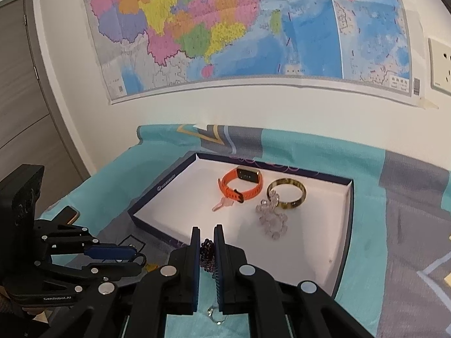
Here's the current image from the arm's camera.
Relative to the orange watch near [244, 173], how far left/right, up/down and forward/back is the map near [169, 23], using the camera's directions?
Left by 15.2 cm, then up by 36.3 cm, then forward by 2.0 cm
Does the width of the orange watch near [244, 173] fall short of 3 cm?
No
